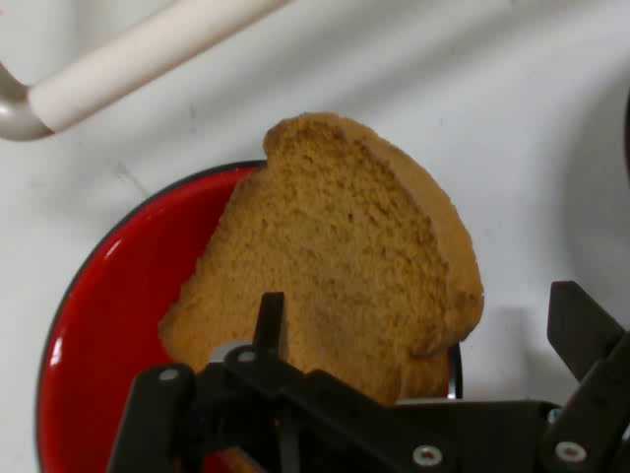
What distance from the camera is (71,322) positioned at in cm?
22.9

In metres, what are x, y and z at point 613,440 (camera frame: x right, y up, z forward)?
(0.047, -0.033, 0.095)

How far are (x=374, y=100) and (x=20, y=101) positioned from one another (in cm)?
16.4

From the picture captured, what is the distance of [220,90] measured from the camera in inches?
12.93

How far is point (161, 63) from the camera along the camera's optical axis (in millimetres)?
180

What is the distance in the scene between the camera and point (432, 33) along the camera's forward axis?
0.29 m

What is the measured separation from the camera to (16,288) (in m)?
0.34

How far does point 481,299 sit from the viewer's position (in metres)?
0.16

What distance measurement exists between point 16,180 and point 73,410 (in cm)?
18.9

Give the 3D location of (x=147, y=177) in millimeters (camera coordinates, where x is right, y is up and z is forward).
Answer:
(-92, 32, 327)

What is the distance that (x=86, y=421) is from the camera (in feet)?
0.75

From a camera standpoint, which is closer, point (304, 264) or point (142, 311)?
point (304, 264)

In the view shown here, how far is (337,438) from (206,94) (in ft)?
0.86

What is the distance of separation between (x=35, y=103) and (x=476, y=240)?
17.6 cm

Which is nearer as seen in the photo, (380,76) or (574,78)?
(574,78)

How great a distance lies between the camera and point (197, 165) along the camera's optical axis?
0.32 m

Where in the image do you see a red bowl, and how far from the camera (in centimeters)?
(94,326), 23.6 centimeters
